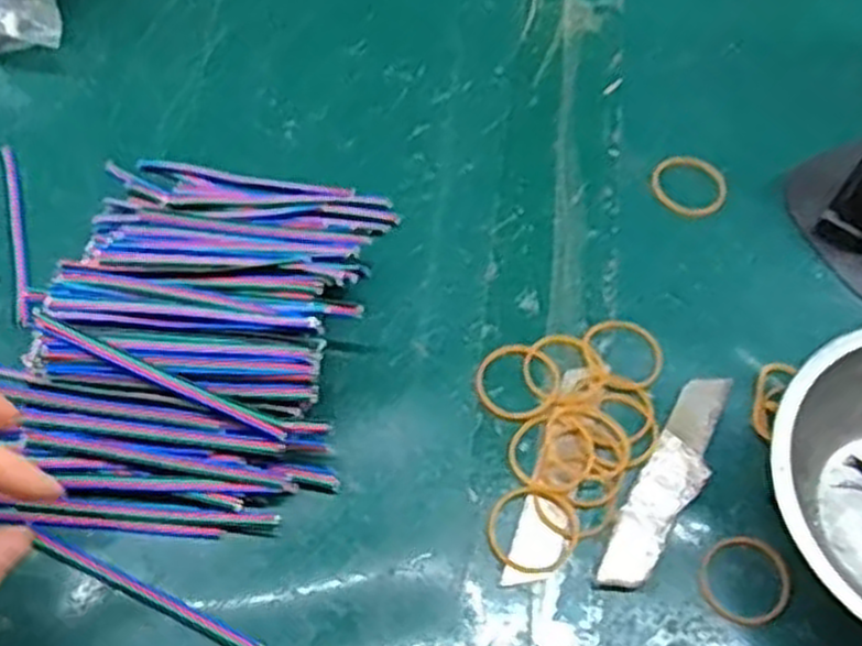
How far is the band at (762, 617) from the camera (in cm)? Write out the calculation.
Endpoints: (698, 582), (791, 582)
Physical span ~ 3.4 cm
Span in pixels = 791 - 698 = 93 px
Focal length ~ 880 px
Distance = focal length * physical span / span in pixels = 880 * 3.4 / 93 = 32.2 cm
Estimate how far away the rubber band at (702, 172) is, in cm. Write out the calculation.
Endpoints: (649, 187), (727, 187)
Physical span ~ 3.6 cm
Span in pixels = 727 - 649 = 78 px
Distance = focal length * physical span / span in pixels = 880 * 3.6 / 78 = 40.6 cm
